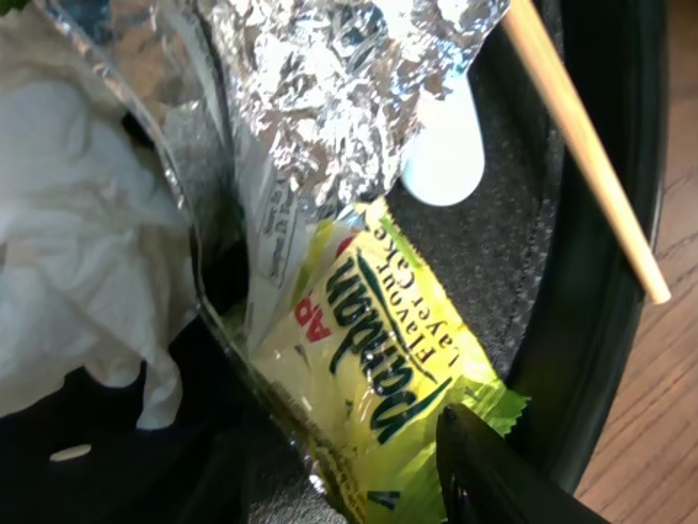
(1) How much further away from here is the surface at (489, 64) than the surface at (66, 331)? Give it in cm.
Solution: 5.2 cm
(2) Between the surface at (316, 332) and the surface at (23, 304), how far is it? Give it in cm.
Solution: 4.5 cm
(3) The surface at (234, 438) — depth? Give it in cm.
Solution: 7.9 cm
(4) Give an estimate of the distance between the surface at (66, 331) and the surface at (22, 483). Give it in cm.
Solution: 4.3 cm
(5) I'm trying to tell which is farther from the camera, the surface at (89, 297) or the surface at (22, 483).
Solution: the surface at (22, 483)
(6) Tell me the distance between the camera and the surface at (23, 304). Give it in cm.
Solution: 6.8 cm
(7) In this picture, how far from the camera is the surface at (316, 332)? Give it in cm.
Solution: 8.4 cm
